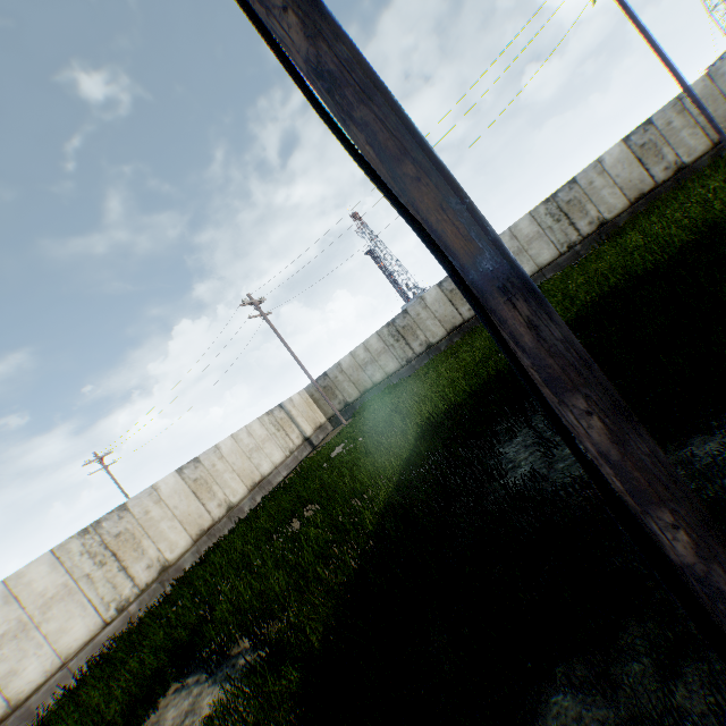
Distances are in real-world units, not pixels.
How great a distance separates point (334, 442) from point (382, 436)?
619 centimetres

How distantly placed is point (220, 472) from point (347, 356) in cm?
1108

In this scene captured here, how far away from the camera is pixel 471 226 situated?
1289mm

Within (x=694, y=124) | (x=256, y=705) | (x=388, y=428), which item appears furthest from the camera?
(x=694, y=124)

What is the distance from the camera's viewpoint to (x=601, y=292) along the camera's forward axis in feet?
29.6

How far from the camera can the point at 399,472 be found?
7.70 metres

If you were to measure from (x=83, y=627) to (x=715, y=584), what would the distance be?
1537 cm

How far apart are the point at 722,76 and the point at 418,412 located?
2059 cm

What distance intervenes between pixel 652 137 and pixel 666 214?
9054 mm

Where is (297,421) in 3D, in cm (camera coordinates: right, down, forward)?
(-433, 388, 2408)

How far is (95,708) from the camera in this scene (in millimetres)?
6895

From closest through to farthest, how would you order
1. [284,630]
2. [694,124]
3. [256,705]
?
[256,705] < [284,630] < [694,124]

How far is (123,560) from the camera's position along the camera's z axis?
12.6 m

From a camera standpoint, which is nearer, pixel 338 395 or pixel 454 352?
pixel 454 352

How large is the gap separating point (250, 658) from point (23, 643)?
9153 mm

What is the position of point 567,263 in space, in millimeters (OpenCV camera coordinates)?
(11008, -5336, 19516)

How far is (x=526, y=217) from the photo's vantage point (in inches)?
774

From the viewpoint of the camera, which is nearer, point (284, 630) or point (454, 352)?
point (284, 630)

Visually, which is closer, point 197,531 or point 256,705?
point 256,705

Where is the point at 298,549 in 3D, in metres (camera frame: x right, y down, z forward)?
(-1.34, 3.90, 7.59)

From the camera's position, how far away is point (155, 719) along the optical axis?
5816mm

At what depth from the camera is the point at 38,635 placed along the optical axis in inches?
398

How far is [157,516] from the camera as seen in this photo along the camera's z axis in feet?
46.6
